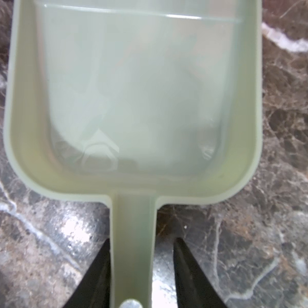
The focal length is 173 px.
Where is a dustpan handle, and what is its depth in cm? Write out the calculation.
Pixel: (132, 218)
Edge pixels: (110, 251), (153, 251)
Span in the image = 153 - 110 = 43 px
True span: about 1.9 cm
Distance from the camera = focal length * true span / span in the image = 173 * 1.9 / 43 = 7.6 cm
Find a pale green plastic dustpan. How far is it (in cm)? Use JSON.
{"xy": [16, 93], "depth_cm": 8.5}
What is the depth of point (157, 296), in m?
0.106
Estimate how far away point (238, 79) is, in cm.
10.1
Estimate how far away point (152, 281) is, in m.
0.105
